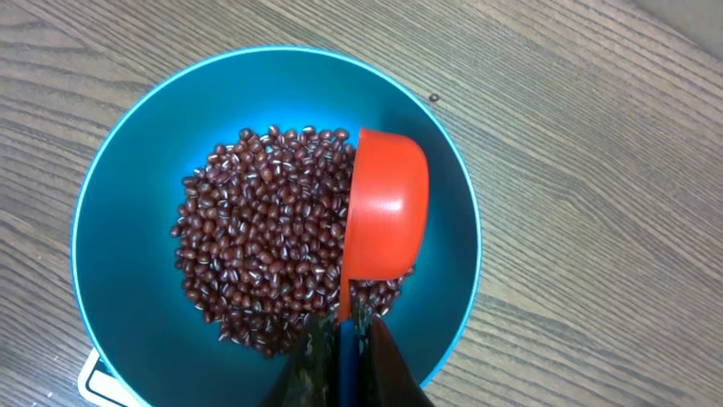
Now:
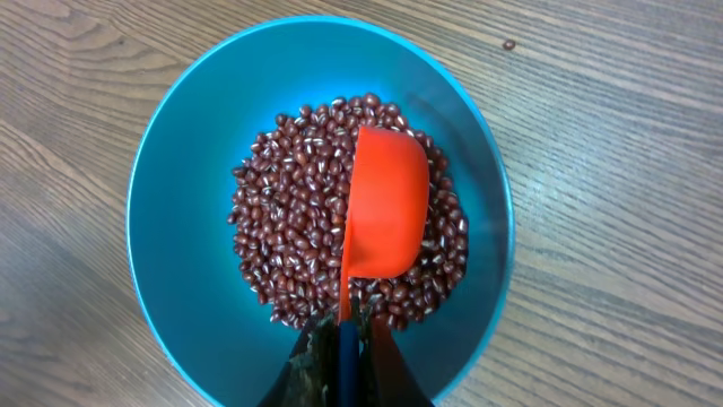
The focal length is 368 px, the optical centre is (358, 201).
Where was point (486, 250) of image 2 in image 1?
[440, 263]
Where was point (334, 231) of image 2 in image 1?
[302, 246]
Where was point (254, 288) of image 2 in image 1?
[199, 306]
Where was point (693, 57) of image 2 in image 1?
[547, 129]
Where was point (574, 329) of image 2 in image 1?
[473, 328]
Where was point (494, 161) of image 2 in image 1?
[468, 193]
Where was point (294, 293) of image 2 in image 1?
[249, 309]
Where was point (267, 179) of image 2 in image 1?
[226, 192]
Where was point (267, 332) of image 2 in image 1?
[217, 352]
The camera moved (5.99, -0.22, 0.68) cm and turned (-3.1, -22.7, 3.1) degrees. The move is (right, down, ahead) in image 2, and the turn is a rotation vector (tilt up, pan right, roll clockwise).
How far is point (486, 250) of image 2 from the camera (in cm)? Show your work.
In image 1: (440, 263)
Lens distortion: small
With the camera's turn undone = (440, 263) rotated by (3.1, 22.7, -3.1) degrees = (620, 243)
Shift in x = 620 - 486 = 134 px
Pixels from centre = 620 - 358 = 262 px
Depth = (focal length × move right - pixels from centre × move ahead) / shift = (368 × 5.99 - 262 × 0.68) / 134 = (2204.32 - 178.16) / 134 = 2026.16 / 134 = 15.1 cm
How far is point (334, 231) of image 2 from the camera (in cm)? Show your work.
In image 1: (302, 246)
Lens distortion: small
With the camera's turn undone = (302, 246) rotated by (3.1, 22.7, -3.1) degrees = (452, 225)
Shift in x = 452 - 334 = 118 px
Pixels from centre = 452 - 358 = 94 px
Depth = (focal length × move right - pixels from centre × move ahead) / shift = (368 × 5.99 - 94 × 0.68) / 118 = (2204.32 - 63.92) / 118 = 2140.4 / 118 = 18.1 cm
